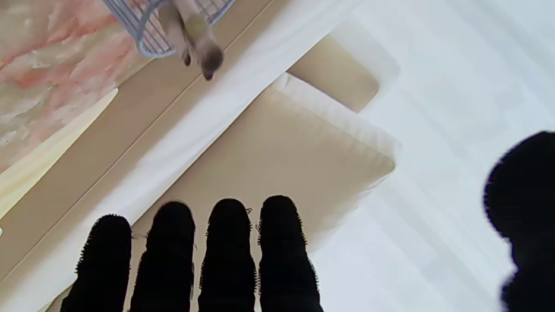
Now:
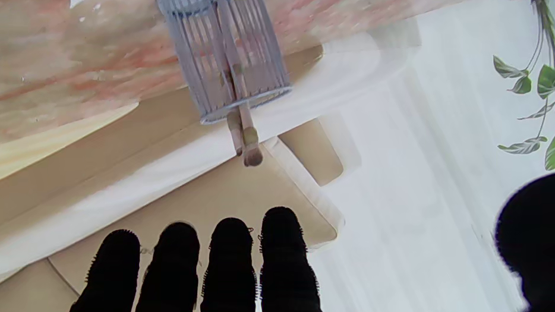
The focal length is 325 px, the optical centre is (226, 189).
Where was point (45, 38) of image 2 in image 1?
out of view
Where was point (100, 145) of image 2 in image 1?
[92, 148]
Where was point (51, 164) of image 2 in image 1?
[49, 185]
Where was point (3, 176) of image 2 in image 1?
[4, 212]
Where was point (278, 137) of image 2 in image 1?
[288, 72]
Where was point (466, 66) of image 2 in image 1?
out of view
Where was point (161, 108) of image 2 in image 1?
[145, 85]
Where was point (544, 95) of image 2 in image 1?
out of view
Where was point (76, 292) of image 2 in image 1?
hidden
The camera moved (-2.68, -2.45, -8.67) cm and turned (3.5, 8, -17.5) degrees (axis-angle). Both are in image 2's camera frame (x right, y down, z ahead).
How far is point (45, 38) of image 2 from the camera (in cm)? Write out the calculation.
Match in image 1: out of view, so can't triangulate
Depth ≈ 24.8 cm
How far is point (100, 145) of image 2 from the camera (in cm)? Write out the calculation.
Match in image 1: (92, 148)
Lens distortion: small
With the camera's turn undone = (92, 148) rotated by (-3.5, -8, 17.5) degrees = (55, 118)
Parallax in x = 55 - 100 = -45 px
Pixels from centre = 55 - 226 = -171 px
Depth = (focal length * move right - pixels from centre * move ahead) / parallax = (325 * (-2.68) - (-171) * (-8.67)) / (-45) = (-871 - 1482.57) / (-45) = -2353.57 / (-45) = 52.3 cm
